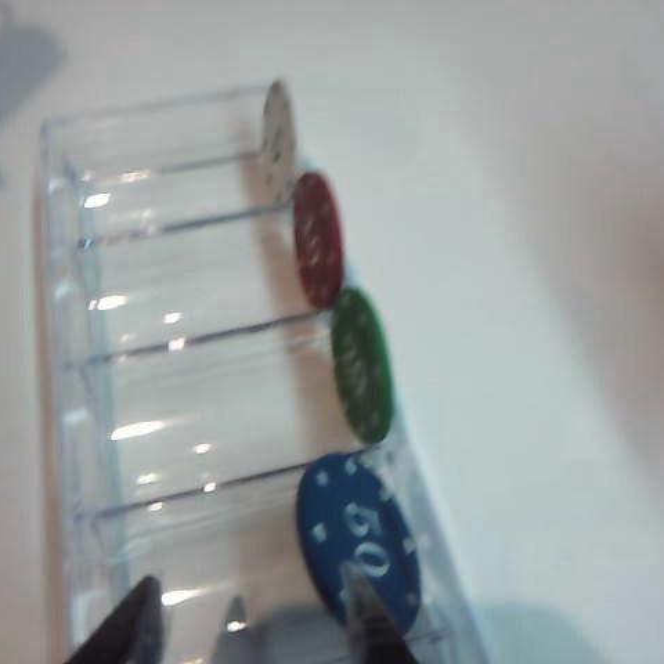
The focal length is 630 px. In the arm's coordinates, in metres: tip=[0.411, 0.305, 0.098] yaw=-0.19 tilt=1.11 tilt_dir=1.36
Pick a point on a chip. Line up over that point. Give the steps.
Chip: pixel (357, 541)
Where the gripper would land: (263, 623)
Offset right in the picture: about 0.018 m
Offset up in the picture: about 0.011 m
Picture right, in the arm's axes = (cos(yaw), sin(yaw)) = (cos(-0.19), sin(-0.19)) = (0.982, -0.189)
Picture up, in the arm's axes = (-sin(yaw), cos(yaw)) = (0.189, 0.982)
Move = offset right * picture right + offset up * picture up = 0.018 * (0.982, -0.189) + 0.011 * (0.189, 0.982) = (0.020, 0.007) m
New position = tip + move = (0.411, 0.305) + (0.020, 0.007) = (0.431, 0.312) m
Distance to move = sqrt(0.020^2 + 0.007^2) = 0.021 m
Lined up before the move (within 0.02 m)? 0.021 >= 0.02, so no
